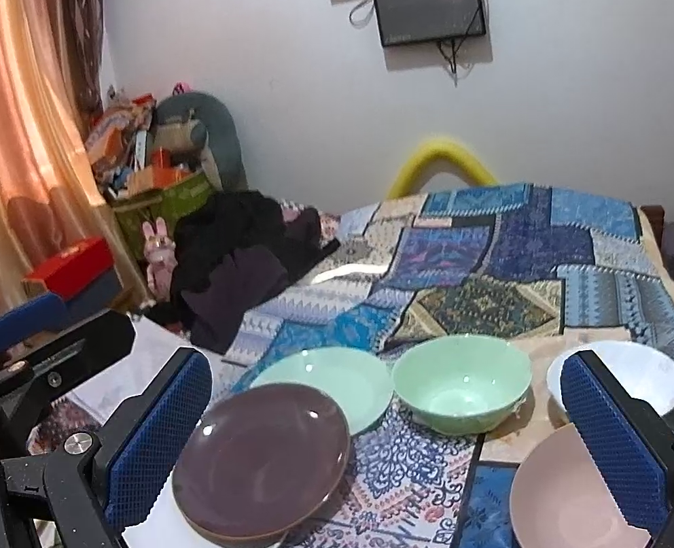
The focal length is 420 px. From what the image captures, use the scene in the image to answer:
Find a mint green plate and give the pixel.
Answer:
(328, 383)

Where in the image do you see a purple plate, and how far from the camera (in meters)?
(263, 461), 0.390 meters

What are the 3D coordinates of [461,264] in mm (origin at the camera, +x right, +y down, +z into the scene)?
(223, -15, 734)

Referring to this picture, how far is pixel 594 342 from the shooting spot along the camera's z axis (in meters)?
0.402

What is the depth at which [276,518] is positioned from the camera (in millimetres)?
319

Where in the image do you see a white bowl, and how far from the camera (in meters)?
(634, 380), 0.360 meters

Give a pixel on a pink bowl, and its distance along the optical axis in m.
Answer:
[576,523], 0.250 m

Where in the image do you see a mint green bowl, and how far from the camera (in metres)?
(464, 390), 0.450 metres

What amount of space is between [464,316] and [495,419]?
0.792 ft

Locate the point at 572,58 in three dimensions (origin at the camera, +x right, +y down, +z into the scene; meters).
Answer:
(0.857, -0.792, 1.223)

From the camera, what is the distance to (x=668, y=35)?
1.013 meters

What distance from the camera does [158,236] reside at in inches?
45.85

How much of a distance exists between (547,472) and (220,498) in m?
0.296

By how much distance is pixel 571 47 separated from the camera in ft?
3.954

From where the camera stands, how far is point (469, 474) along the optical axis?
0.326 m

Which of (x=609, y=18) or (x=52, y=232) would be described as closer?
(x=609, y=18)

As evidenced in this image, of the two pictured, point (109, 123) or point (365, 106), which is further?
point (109, 123)

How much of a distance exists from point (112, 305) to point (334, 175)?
3.559ft

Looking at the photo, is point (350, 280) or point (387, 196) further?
point (387, 196)

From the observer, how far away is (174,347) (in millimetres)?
846

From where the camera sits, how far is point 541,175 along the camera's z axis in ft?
4.918

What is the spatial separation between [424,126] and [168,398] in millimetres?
1641
